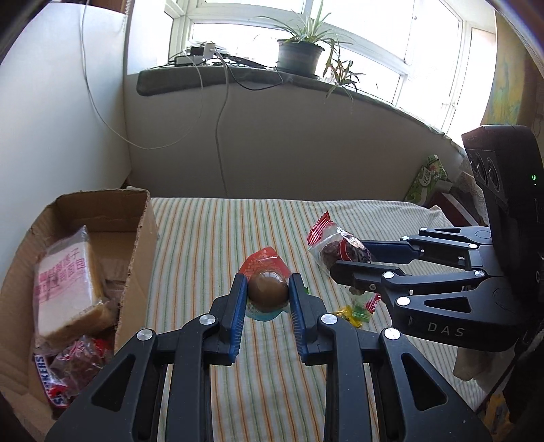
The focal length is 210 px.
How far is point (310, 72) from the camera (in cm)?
49.3
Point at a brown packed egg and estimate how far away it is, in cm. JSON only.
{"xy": [267, 288], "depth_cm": 11.3}
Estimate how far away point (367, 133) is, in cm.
61.9
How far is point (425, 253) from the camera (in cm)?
13.4
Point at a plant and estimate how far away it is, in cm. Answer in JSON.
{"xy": [299, 54], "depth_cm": 44.5}
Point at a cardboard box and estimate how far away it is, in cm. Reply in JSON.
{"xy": [135, 245], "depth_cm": 14.6}
